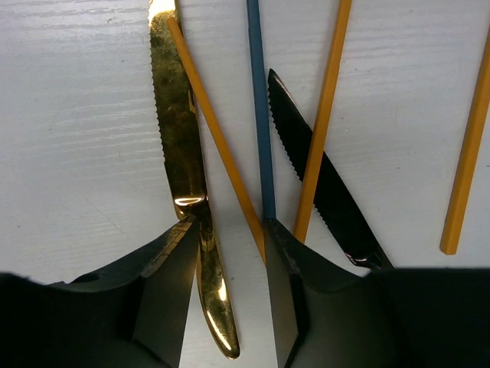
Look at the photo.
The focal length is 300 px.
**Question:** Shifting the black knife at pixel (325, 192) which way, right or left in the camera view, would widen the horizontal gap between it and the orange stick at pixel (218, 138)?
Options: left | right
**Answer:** right

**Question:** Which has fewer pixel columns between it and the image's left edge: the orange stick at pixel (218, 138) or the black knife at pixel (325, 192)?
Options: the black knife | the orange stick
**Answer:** the orange stick

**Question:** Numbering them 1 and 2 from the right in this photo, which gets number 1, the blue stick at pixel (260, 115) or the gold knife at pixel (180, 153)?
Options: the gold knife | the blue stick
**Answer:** the blue stick

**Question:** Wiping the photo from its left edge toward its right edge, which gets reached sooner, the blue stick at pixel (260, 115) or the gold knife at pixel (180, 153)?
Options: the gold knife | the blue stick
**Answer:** the gold knife

